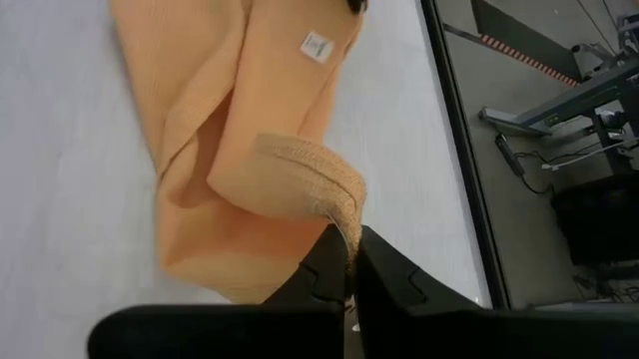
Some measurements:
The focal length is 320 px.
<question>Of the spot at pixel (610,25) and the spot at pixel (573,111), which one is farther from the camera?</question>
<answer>The spot at pixel (610,25).</answer>
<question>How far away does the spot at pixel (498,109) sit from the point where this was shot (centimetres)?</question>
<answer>It's roughly 226cm from the lens.</answer>
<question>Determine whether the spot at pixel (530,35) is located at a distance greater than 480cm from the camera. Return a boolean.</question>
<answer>False</answer>
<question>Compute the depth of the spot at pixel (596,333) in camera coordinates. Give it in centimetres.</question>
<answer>It's about 4cm away.</answer>
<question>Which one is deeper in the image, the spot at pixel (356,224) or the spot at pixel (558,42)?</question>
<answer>The spot at pixel (558,42) is deeper.</answer>
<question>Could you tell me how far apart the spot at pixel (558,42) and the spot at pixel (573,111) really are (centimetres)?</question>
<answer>Somewhere around 140cm.</answer>
